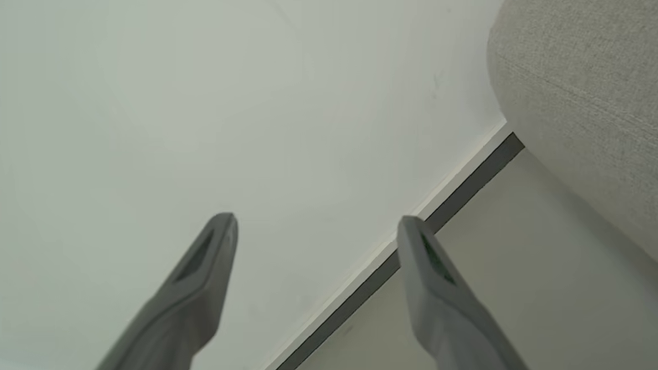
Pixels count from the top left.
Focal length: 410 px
From where the picture was taken, the spot at (460, 251) is about 0.734 metres away.
From where the picture was taken, the spot at (70, 354) is about 0.860 metres away.
From where the picture was taken, the spot at (628, 86) is about 0.234 metres away.
From where the picture was taken, the spot at (570, 284) is about 0.543 metres away.
